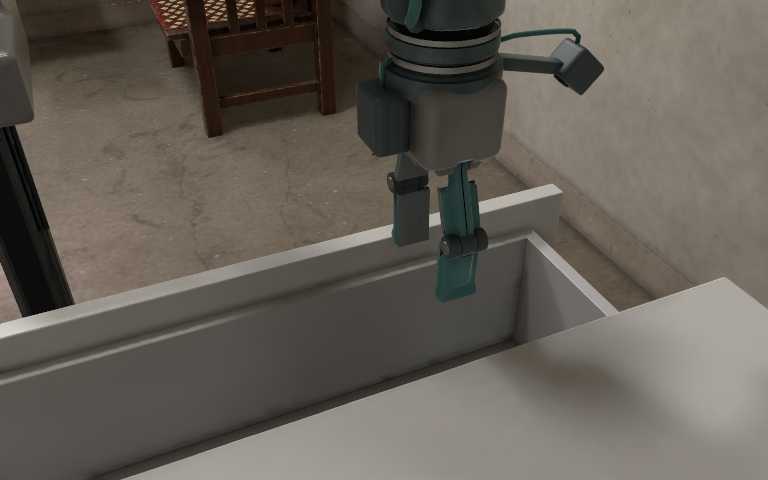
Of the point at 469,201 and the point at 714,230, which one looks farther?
the point at 714,230

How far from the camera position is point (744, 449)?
388mm

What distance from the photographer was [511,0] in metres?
2.236

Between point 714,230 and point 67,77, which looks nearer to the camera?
point 714,230

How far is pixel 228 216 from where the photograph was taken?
225.6 cm

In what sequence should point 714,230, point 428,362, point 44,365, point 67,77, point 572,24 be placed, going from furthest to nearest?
point 67,77 > point 572,24 > point 714,230 > point 428,362 > point 44,365

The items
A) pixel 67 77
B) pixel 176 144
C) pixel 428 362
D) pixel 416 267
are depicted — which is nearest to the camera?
pixel 416 267

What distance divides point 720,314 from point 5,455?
1.720 ft

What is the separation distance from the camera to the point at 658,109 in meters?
1.764

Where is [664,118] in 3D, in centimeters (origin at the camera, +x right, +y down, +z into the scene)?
(69.0, -29.9, 175.3)

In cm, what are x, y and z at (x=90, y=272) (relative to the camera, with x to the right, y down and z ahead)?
(-83.5, 9.2, 202.8)

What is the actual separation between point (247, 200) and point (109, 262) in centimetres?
48.0

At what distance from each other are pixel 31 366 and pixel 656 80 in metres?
1.614

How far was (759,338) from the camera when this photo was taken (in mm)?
457

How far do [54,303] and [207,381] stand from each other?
0.818 meters

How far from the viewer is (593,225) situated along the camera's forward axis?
6.925 feet

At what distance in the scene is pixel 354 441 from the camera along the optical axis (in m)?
0.392

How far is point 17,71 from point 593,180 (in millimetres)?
1613

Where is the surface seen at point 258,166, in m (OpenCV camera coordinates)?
(-0.442, -0.259, 2.508)

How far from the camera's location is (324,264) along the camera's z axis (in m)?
0.576

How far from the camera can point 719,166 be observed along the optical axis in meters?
1.631

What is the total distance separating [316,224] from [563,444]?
6.110ft

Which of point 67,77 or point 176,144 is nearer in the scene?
point 176,144
